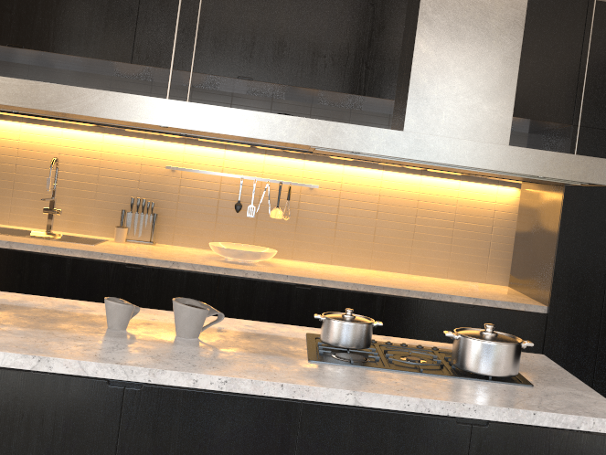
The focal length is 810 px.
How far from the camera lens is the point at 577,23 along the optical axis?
205 inches

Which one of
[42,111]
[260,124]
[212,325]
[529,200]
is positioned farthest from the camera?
[529,200]

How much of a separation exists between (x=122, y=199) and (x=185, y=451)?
3.94 metres

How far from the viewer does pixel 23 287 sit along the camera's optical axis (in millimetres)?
5278

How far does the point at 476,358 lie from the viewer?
2.92m

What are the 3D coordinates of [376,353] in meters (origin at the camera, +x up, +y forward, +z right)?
(-0.48, 3.11, 0.28)

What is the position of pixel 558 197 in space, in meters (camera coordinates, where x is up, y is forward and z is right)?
(0.20, 5.39, 1.73)

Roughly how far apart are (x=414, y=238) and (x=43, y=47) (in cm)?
301

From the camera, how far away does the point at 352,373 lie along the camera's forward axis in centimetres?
279

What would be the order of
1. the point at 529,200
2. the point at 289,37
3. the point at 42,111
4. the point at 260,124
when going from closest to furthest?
the point at 260,124 → the point at 42,111 → the point at 289,37 → the point at 529,200

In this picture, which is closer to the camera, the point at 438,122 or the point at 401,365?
the point at 438,122

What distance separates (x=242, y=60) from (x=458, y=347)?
2.86 m

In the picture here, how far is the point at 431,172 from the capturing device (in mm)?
6280

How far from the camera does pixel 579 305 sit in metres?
5.34

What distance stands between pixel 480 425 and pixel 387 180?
3.83 metres

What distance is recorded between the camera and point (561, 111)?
526 centimetres

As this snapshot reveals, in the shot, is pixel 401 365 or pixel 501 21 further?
pixel 401 365

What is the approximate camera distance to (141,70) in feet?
18.2

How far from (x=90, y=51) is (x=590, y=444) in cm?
391

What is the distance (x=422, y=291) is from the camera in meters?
5.34

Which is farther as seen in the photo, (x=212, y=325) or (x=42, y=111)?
(x=212, y=325)

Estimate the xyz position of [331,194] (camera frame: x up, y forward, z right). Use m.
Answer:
(0.26, 6.28, 0.22)

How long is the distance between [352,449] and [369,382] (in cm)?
23
